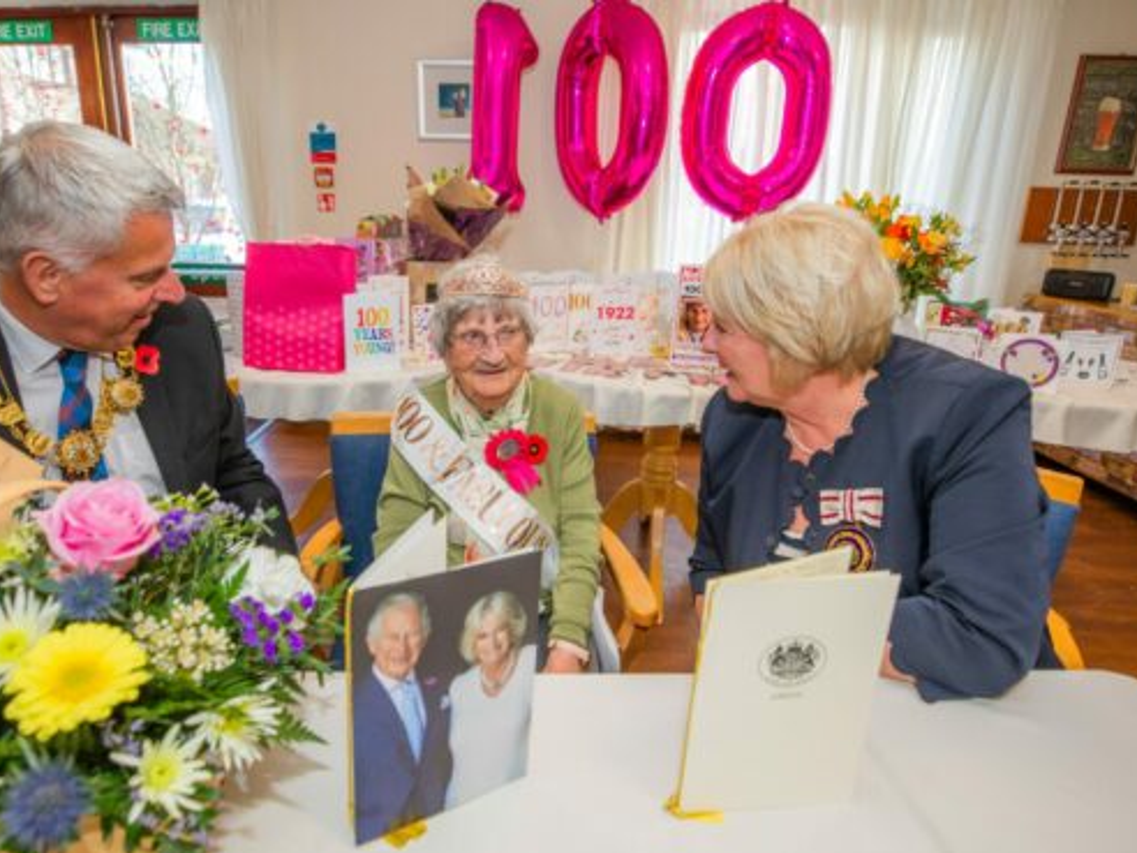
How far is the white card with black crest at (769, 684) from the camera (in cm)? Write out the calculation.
Edges: (809, 555), (764, 810)
Physical size ≈ 26.5 cm
Size in pixels = √((809 − 764)² + (810 − 555)²) = 259 px
Focal length ≈ 730 px
Depth = focal length × physical size ÷ size in pixels = 730 × 26.5 ÷ 259 = 74.7 cm
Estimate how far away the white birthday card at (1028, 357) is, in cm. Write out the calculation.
Edges: (986, 361), (1063, 361)
Physical size ≈ 26.0 cm
Size in pixels = 1063 − 986 = 77 px
Depth = focal length × physical size ÷ size in pixels = 730 × 26.0 ÷ 77 = 246.5 cm
